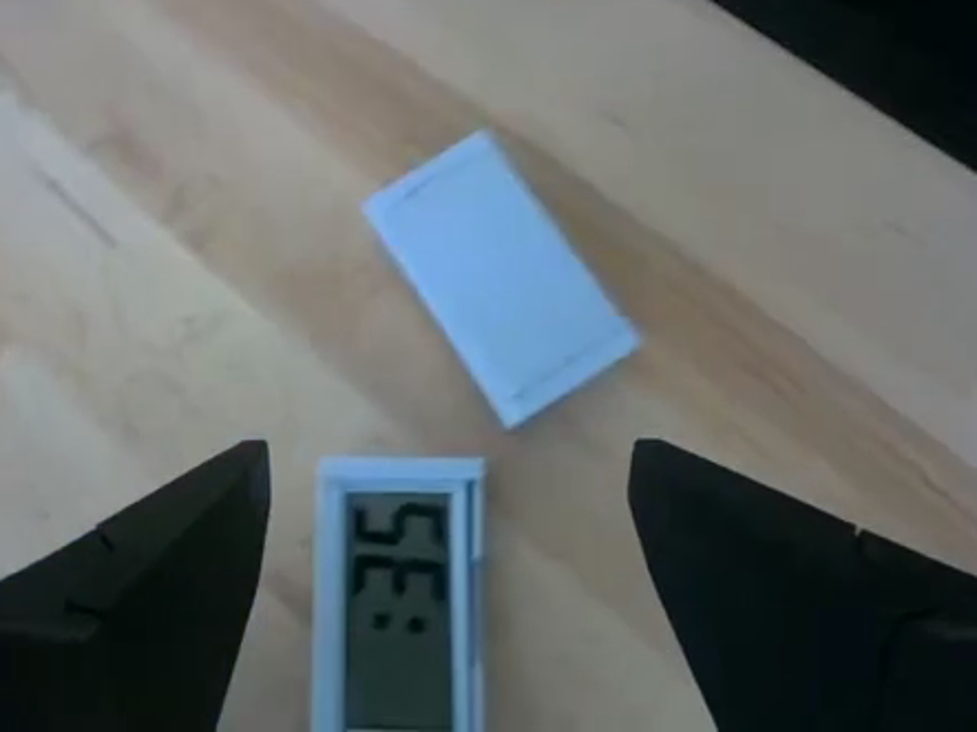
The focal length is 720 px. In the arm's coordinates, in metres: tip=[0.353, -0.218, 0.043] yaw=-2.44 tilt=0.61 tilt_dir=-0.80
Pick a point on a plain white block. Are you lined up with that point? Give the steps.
Plain white block: at (498, 275)
Where the gripper would land, going straight down: (447, 481)
Gap right in the picture ≈ 0.012 m
Gap up in the picture ≈ 0.044 m
Picture right, in the arm's axes = (cos(yaw), sin(yaw)) = (cos(-2.44), sin(-2.44)) = (-0.764, -0.645)
Picture up, in the arm's axes = (-sin(yaw), cos(yaw)) = (0.645, -0.764)
Move = gap right * picture right + gap up * picture up = 0.012 * (-0.764, -0.645) + 0.044 * (0.645, -0.764) = (0.019, -0.041) m
Goal = tip + move = (0.353, -0.218) + (0.019, -0.041) = (0.372, -0.259) m
Length of the move = sqrt(0.019^2 + (-0.041)^2) = 0.045 m
Lined up (within 0.02 m)? 0.045 >= 0.02, so no
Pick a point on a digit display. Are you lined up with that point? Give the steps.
Digit display: at (398, 602)
Where the gripper would land, going straight down: (447, 481)
Gap right in the picture ≈ -0.010 m
Gap up in the picture ≈ -0.024 m
Picture right, in the arm's axes = (cos(yaw), sin(yaw)) = (cos(-2.44), sin(-2.44)) = (-0.764, -0.645)
Picture up, in the arm's axes = (-sin(yaw), cos(yaw)) = (0.645, -0.764)
Move = gap right * picture right + gap up * picture up = -0.010 * (-0.764, -0.645) + (-0.024) * (0.645, -0.764) = (-0.008, 0.025) m
Goal = tip + move = (0.353, -0.218) + (-0.008, 0.025) = (0.345, -0.193) m
Length of the move = sqrt((-0.008)^2 + 0.025^2) = 0.026 m
Lined up (within 0.02 m)? 0.026 >= 0.02, so no
